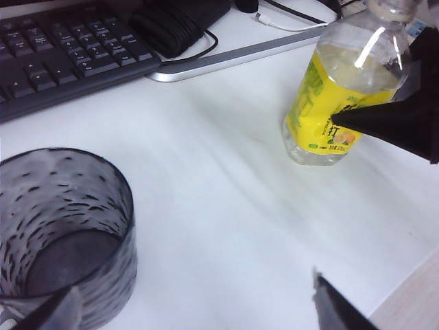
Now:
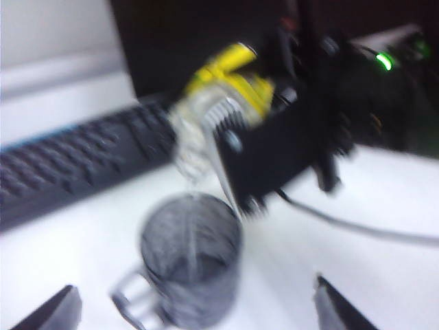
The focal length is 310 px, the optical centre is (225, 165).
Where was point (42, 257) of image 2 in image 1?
out of view
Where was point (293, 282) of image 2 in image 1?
[210, 257]
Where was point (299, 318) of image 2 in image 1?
[216, 303]
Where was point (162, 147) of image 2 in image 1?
[31, 80]
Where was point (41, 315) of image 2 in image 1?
on the gripper
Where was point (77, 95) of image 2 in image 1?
out of view
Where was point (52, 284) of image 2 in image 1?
out of view
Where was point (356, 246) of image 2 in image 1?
[283, 208]
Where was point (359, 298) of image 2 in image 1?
[286, 270]
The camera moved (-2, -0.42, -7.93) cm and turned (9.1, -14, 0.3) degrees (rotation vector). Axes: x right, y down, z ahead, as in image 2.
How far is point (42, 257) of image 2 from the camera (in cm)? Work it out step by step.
Match in image 1: out of view, so can't triangulate
Depth by eye ≈ 33.0 cm
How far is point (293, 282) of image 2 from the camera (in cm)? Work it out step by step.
Match in image 1: (210, 257)
Lens distortion: small
Without the rotation = (210, 257) rotated by (-9.1, 14, -0.3) degrees = (289, 316)
Shift in y = 316 − 282 = 34 px
Pixels from centre = 316 − 165 = 151 px
Depth = (focal length × move down − pixels from centre × move ahead) ÷ shift = (310 × (-0.42) − 151 × (-7.93)) ÷ 34 = (-130.2 − (-1197.43)) ÷ 34 = 1067.23 ÷ 34 = 31.4 cm
